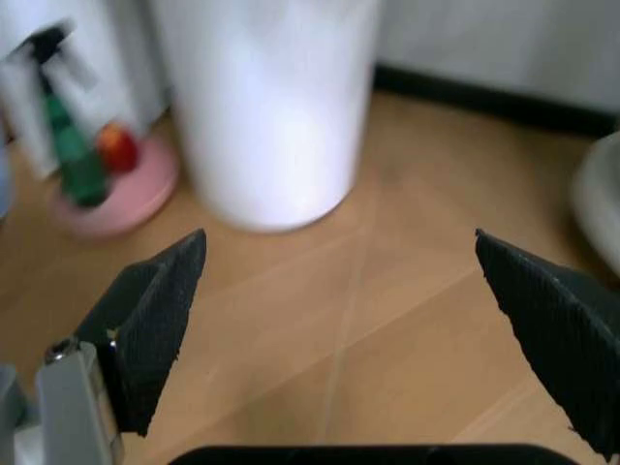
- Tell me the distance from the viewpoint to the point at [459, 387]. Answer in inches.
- about 16.5 inches
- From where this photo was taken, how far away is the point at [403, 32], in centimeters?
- about 80.1 centimeters
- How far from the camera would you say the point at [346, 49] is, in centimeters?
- about 42.2 centimeters
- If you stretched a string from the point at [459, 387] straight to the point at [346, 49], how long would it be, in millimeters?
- about 375 millimeters
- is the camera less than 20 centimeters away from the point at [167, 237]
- no
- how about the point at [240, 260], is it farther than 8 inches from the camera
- yes
